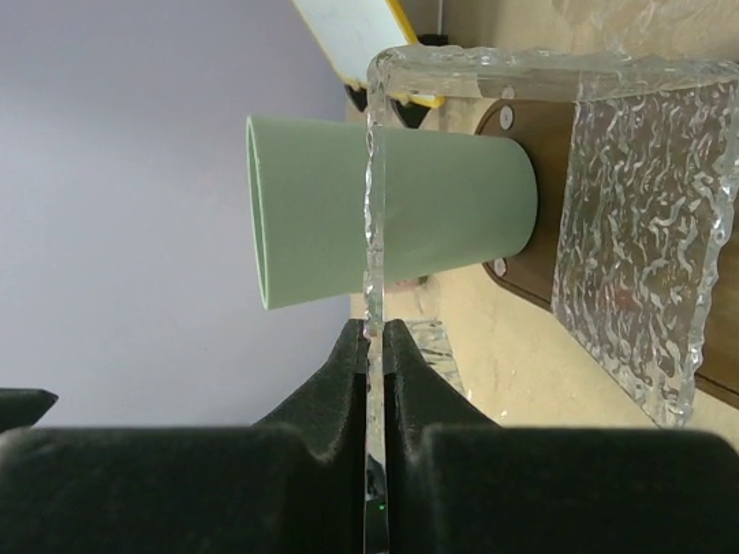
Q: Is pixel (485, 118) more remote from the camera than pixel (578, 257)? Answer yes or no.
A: yes
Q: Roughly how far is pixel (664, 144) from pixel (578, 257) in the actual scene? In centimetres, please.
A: 7.0 cm
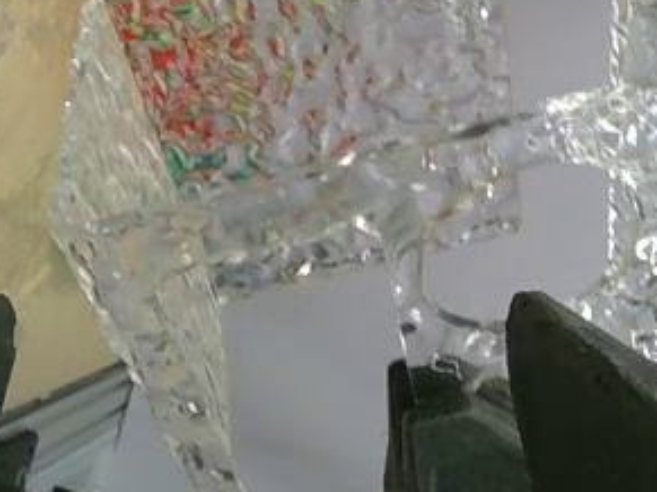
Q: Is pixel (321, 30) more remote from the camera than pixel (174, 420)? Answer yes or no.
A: yes
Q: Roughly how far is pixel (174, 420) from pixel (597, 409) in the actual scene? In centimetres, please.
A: 8.1 cm
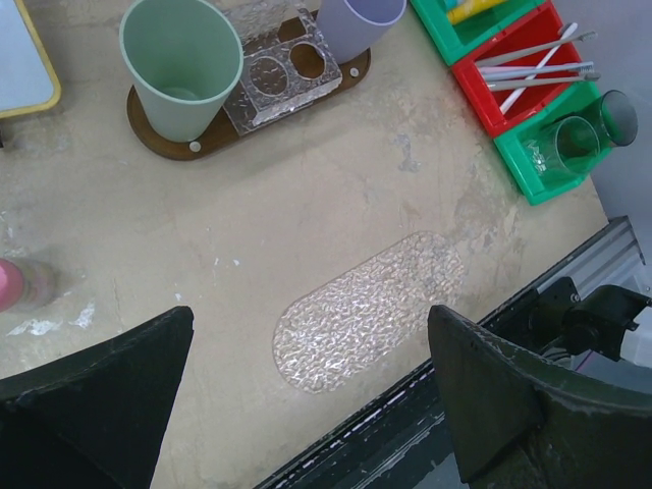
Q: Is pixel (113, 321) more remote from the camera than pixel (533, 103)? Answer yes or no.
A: no
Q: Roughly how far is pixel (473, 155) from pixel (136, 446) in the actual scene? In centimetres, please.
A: 59.3 cm
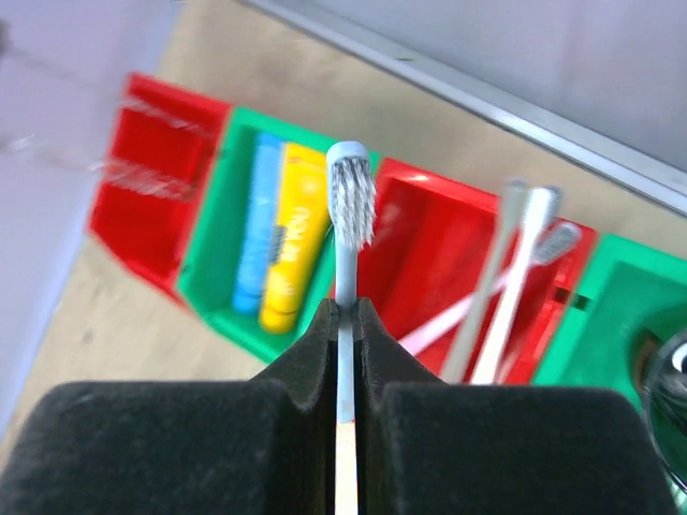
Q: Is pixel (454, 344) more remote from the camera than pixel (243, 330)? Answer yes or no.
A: no
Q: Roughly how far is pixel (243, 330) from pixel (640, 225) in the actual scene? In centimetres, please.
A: 28.4 cm
